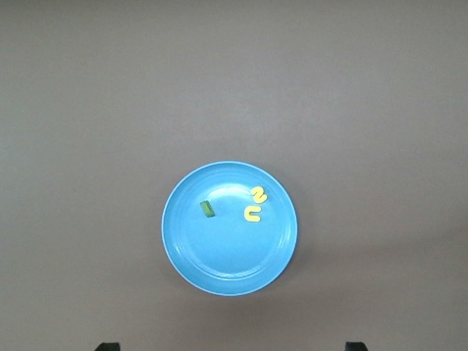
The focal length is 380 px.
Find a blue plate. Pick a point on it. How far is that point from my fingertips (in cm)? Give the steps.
Where the fingertips would meet: pixel (234, 350), depth: about 16.4 cm
Blue plate: pixel (186, 252), depth: about 56.5 cm
Forward = object depth - fingertip depth = 56.5 - 16.4 = 40.1 cm
Right of the fingertips: about -9.5 cm
Down from the fingertips: about 0.5 cm
Distance = sqrt(forward^2 + right^2 + down^2) = sqrt(40.1^2 + (-9.5)^2 + 0.5^2) = 41.2 cm
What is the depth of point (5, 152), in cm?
57.2
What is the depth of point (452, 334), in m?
0.581
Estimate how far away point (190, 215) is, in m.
0.566
